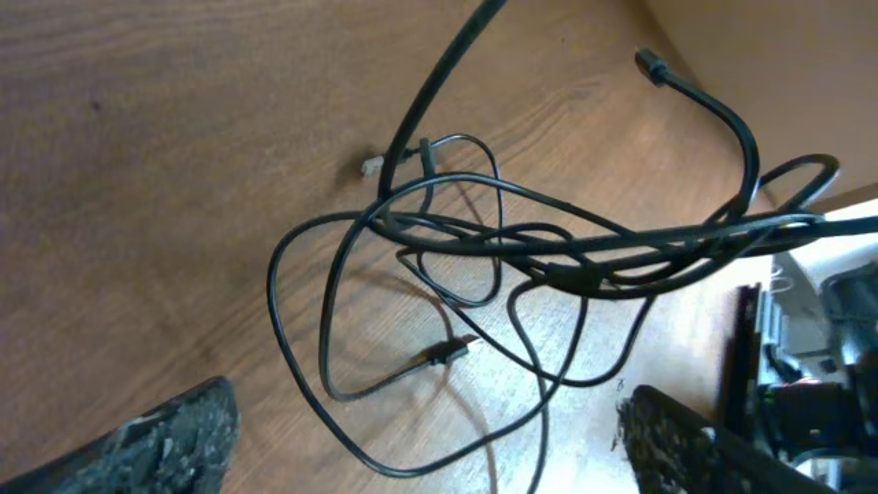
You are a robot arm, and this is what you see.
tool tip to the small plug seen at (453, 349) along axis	14 cm
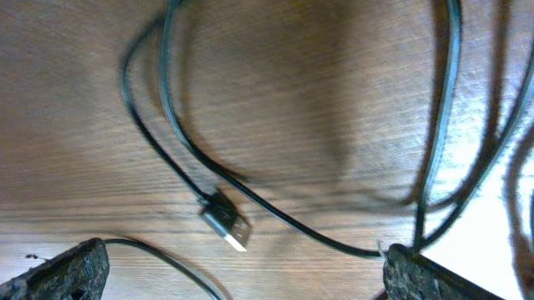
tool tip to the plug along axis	4 cm
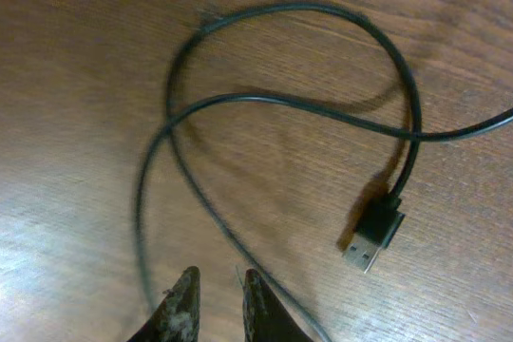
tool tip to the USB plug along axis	4 cm
